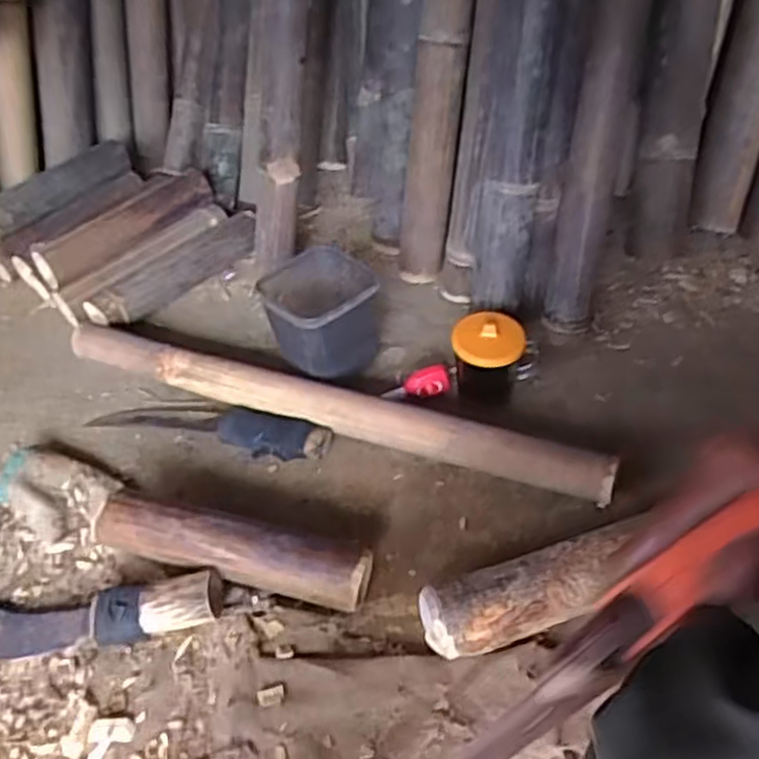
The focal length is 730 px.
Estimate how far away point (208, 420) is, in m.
0.811
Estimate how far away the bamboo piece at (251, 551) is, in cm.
68.3
